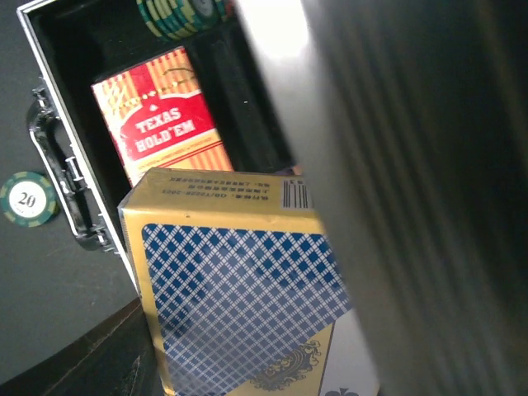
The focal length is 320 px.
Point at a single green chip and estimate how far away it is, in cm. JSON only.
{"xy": [25, 199], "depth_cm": 23.1}
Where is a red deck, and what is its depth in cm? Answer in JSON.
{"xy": [162, 123], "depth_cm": 20.5}
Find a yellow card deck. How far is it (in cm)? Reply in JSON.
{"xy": [235, 280], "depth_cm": 7.1}
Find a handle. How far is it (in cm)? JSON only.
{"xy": [54, 157], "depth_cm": 22.9}
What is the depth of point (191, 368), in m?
0.063
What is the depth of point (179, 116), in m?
0.205
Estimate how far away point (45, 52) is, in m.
0.200
